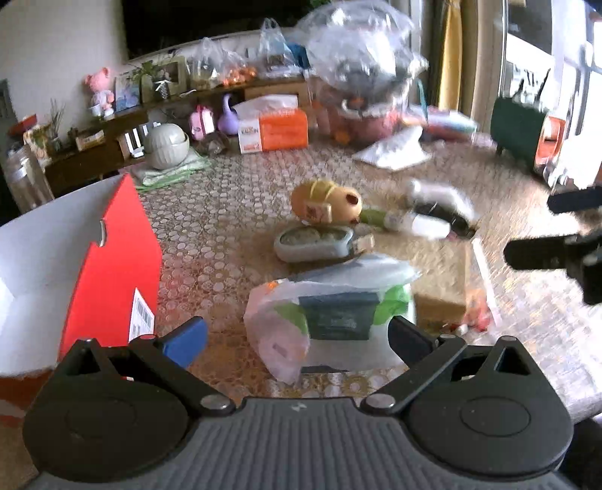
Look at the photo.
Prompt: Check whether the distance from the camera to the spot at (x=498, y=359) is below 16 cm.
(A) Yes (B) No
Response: A

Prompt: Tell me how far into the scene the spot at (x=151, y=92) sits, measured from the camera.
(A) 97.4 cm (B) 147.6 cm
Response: B

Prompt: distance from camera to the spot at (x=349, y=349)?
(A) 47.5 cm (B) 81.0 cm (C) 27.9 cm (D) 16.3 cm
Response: D

